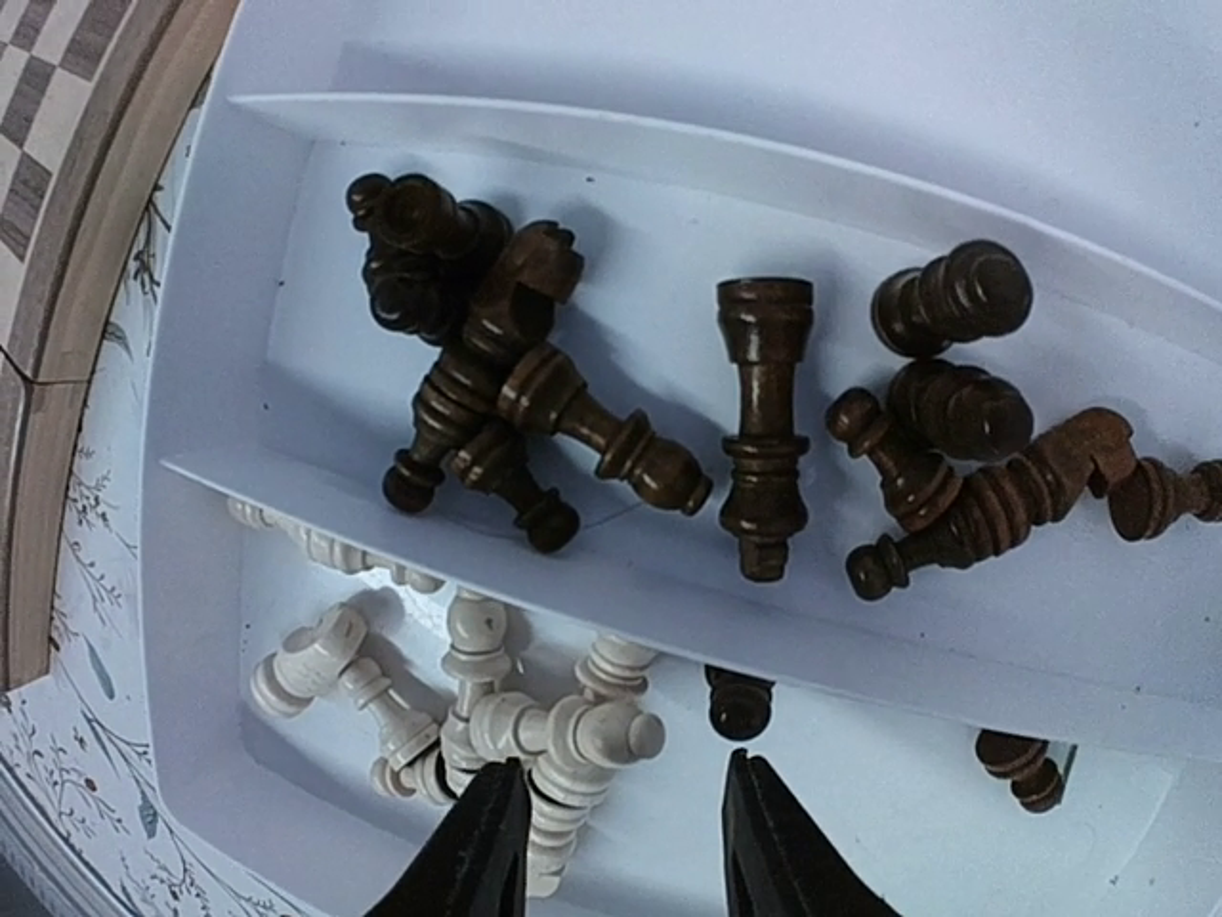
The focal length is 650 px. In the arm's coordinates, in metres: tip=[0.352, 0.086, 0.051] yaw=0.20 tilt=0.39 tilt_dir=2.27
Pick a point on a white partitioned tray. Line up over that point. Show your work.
White partitioned tray: pixel (1079, 639)
Where the gripper would land: (636, 747)
Gap right in the picture ≈ 0.095 m
Gap up in the picture ≈ 0.008 m
Picture right, in the arm's axes = (cos(yaw), sin(yaw)) = (cos(0.20), sin(0.20)) = (0.980, 0.199)
Picture up, in the arm's axes = (-sin(yaw), cos(yaw)) = (-0.199, 0.980)
Move = gap right * picture right + gap up * picture up = 0.095 * (0.980, 0.199) + 0.008 * (-0.199, 0.980) = (0.092, 0.027) m
Target = tip + move = (0.352, 0.086) + (0.092, 0.027) = (0.444, 0.113) m
Length of the move = sqrt(0.092^2 + 0.027^2) = 0.096 m
Lined up to begin with (within 0.02 m)? 0.096 >= 0.02, so no
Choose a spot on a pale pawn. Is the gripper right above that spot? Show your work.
Pale pawn: pixel (298, 673)
Where the gripper would land: (636, 747)
Gap right in the picture ≈ -0.082 m
Gap up in the picture ≈ -0.002 m
Picture right, in the arm's axes = (cos(yaw), sin(yaw)) = (cos(0.20), sin(0.20)) = (0.980, 0.199)
Picture up, in the arm's axes = (-sin(yaw), cos(yaw)) = (-0.199, 0.980)
Move = gap right * picture right + gap up * picture up = -0.082 * (0.980, 0.199) + (-0.002) * (-0.199, 0.980) = (-0.080, -0.018) m
Target = tip + move = (0.352, 0.086) + (-0.080, -0.018) = (0.272, 0.068) m
Length of the move = sqrt((-0.080)^2 + (-0.018)^2) = 0.082 m
Lined up (within 0.02 m)? 0.082 >= 0.02, so no
